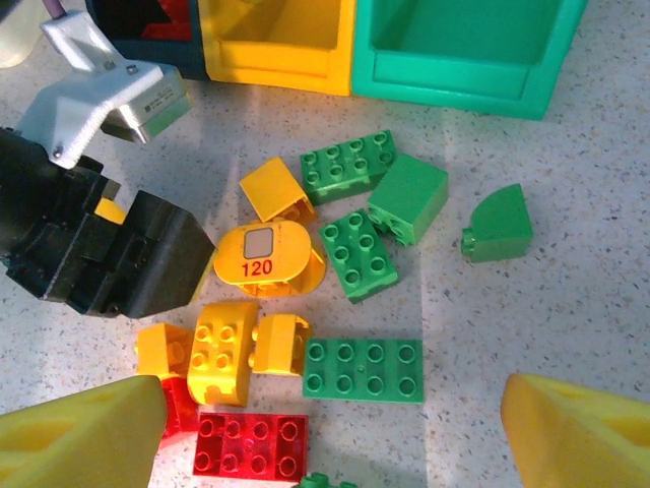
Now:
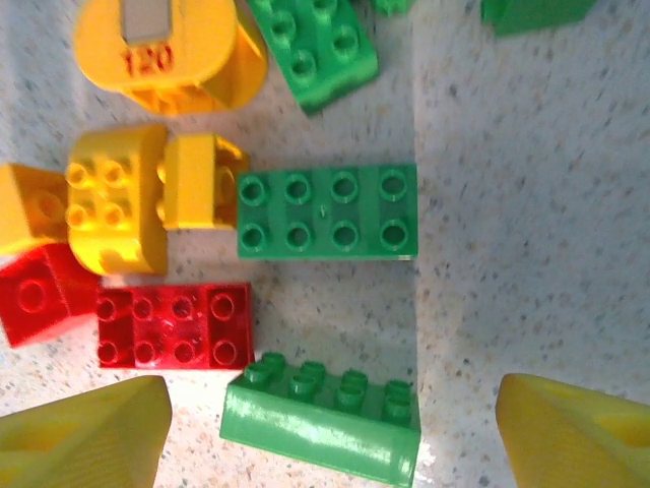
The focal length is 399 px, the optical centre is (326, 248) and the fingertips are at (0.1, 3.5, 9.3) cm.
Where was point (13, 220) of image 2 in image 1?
[161, 359]
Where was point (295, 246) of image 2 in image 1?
[341, 390]
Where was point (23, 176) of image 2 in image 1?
[168, 331]
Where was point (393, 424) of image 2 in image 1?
out of view
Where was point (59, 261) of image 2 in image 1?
[178, 391]
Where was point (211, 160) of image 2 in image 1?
[293, 329]
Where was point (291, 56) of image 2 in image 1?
[345, 270]
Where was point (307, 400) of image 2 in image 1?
out of view
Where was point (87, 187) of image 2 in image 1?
[206, 341]
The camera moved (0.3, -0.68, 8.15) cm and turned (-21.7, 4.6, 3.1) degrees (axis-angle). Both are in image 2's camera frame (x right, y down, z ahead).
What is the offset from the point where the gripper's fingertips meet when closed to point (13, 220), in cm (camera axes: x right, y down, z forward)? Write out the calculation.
Match in image 1: (161, 359)
Lens distortion: small
Without the rotation = (161, 359) rotated by (21.7, -4.6, -3.1) degrees = (131, 216)
Shift in x = 131 - 13 = 118 px
Pixels from centre = 131 - 326 = -195 px
Depth = (focal length * move right - pixels from centre * move ahead) / shift = (399 * 0.3 - (-195) * 8.15) / 118 = (119.7 - (-1589.25)) / 118 = 1708.95 / 118 = 14.5 cm
Right of the camera = (x - centre x) * depth / focal length = (13 - 326) * 14.5 / 399 = -11.4 cm
Down from the camera = (y - centre y) * depth / focal length = (220 - 248) * 14.5 / 399 = -1.0 cm
Offset = (right, down, depth) - fingertips = (-11.4, -1.0, 14.5) - (0.1, 3.5, 9.3) = (-11.5, -4.5, 5.2) cm
Between the fingers? no
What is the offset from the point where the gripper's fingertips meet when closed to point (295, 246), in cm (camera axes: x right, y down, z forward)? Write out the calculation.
Match in image 1: (341, 390)
Lens distortion: small
Without the rotation = (341, 390) rotated by (21.7, -4.6, -3.1) degrees = (312, 233)
Shift in x = 312 - 295 = 17 px
Pixels from centre = 312 - 326 = -14 px
Depth = (focal length * move right - pixels from centre * move ahead) / shift = (399 * 0.3 - (-14) * 8.15) / 17 = (119.7 - (-114.1)) / 17 = 233.8 / 17 = 13.8 cm
Right of the camera = (x - centre x) * depth / focal length = (295 - 326) * 13.8 / 399 = -1.1 cm
Down from the camera = (y - centre y) * depth / focal length = (246 - 248) * 13.8 / 399 = -0.1 cm
Offset = (right, down, depth) - fingertips = (-1.1, -0.1, 13.8) - (0.1, 3.5, 9.3) = (-1.2, -3.6, 4.5) cm
Between the fingers? no
